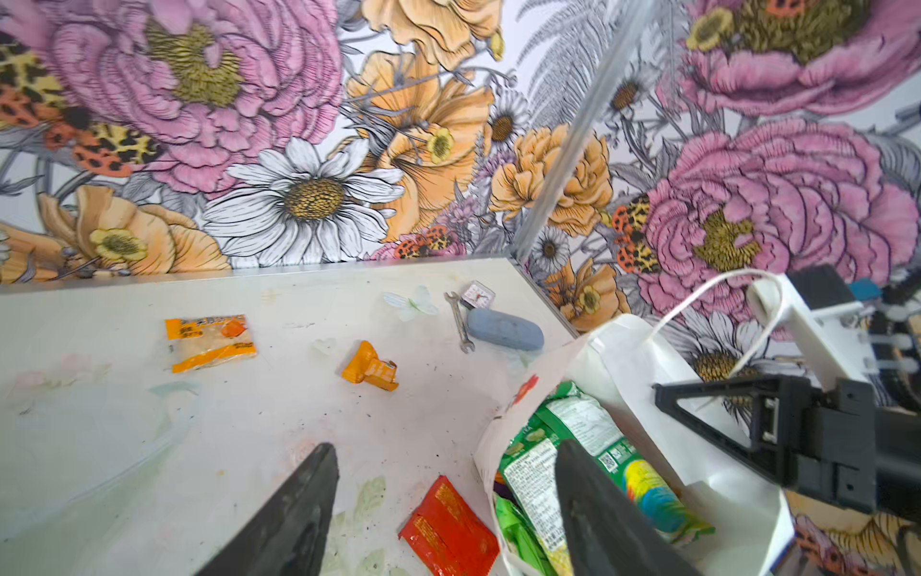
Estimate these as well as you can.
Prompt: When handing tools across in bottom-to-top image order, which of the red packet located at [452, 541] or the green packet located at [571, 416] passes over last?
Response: the green packet

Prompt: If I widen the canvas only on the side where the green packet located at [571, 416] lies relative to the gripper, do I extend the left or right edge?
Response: right

